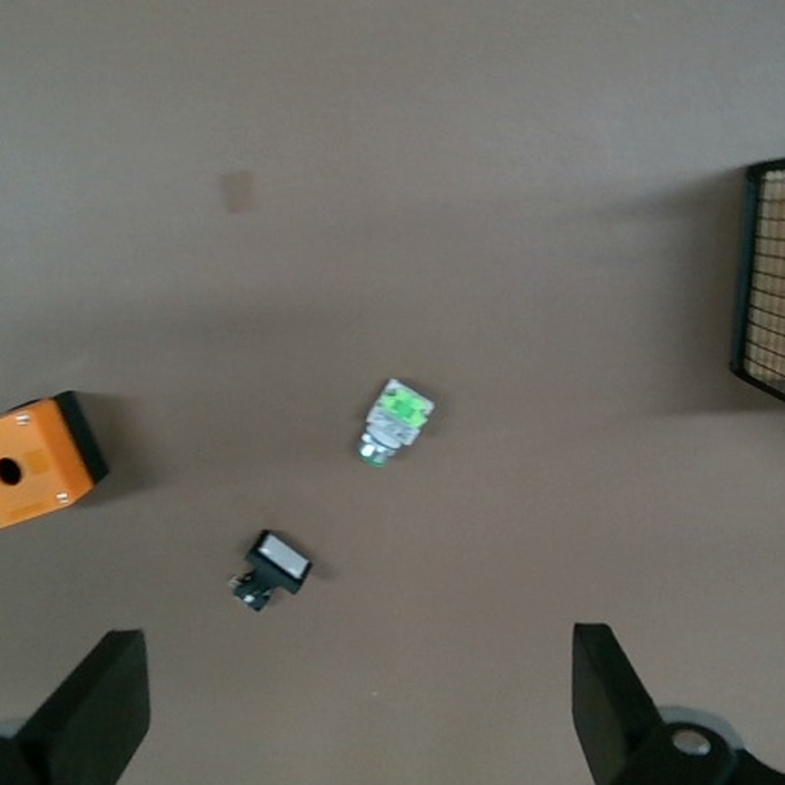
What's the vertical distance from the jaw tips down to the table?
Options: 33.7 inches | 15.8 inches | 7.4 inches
15.8 inches
